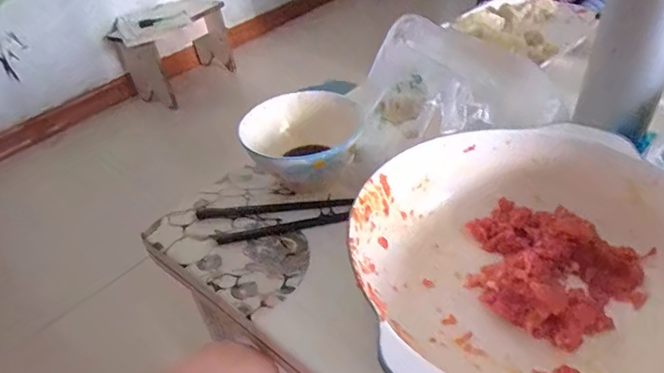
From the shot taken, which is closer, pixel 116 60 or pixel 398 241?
pixel 398 241

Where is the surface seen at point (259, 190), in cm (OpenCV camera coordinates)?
(-7.1, 0.4, 44.6)

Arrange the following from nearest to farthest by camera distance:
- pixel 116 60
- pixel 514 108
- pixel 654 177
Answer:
pixel 654 177 → pixel 514 108 → pixel 116 60

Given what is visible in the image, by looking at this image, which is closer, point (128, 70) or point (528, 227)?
point (528, 227)

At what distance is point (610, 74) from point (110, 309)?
1.03m

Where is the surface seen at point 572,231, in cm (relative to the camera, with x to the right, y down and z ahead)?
(17.1, 3.2, 32.4)

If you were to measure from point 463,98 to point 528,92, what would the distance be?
101 mm

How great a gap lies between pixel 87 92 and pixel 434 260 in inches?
57.38

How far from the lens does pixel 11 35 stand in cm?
106.7

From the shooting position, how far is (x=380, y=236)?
34.0 centimetres

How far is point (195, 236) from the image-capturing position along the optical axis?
40.9 cm

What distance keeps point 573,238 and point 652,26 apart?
0.624ft

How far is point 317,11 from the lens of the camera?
253.8cm

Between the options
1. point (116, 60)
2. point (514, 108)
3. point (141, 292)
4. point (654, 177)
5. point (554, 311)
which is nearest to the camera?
point (554, 311)

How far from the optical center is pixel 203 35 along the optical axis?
1711mm

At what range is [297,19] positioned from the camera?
2424mm

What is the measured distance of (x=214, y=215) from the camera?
1.405 feet

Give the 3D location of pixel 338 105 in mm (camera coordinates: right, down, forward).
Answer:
(7, -81, 456)

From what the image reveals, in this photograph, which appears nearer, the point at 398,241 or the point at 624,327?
the point at 624,327

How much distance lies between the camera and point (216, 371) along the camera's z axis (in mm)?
317

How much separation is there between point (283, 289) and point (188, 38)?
149.8 centimetres

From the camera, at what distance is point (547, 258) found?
31.3 centimetres

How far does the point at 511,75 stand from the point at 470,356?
29.7 centimetres
